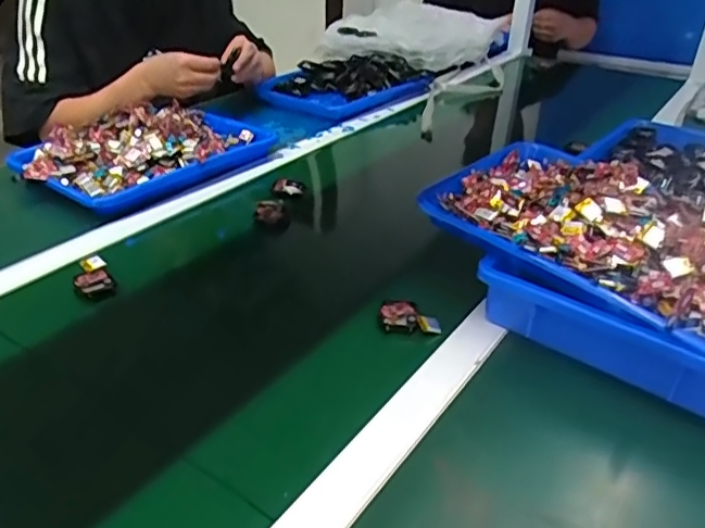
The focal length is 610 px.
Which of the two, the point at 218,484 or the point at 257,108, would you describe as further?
the point at 257,108

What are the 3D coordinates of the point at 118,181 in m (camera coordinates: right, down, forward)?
(-0.312, -0.110, 0.814)

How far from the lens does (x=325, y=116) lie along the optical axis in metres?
1.146

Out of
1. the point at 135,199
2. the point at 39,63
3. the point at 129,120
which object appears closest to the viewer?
the point at 135,199

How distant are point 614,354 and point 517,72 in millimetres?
1140

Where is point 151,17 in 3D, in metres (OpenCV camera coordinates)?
(-0.394, -0.482, 1.198)

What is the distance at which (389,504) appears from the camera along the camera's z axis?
15.90 inches

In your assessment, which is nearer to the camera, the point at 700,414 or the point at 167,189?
the point at 700,414

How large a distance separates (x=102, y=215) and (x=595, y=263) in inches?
22.84

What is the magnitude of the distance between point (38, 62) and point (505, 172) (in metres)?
0.839

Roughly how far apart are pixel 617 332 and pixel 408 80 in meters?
0.812

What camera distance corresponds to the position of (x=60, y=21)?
1.048m

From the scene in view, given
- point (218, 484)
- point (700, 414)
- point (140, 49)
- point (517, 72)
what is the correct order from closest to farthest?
point (218, 484) → point (700, 414) → point (140, 49) → point (517, 72)

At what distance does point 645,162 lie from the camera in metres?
0.869

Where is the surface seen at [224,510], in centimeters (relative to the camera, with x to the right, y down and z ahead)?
(-8.8, 16.8, 41.7)

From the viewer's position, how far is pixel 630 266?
0.532 meters

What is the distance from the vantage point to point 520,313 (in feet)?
1.859

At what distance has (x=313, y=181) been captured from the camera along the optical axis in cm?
228.1

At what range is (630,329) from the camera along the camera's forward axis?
1.640 feet

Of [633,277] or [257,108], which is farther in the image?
[257,108]

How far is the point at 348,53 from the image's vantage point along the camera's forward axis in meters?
1.410

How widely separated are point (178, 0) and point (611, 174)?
953mm

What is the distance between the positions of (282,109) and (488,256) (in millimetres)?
701
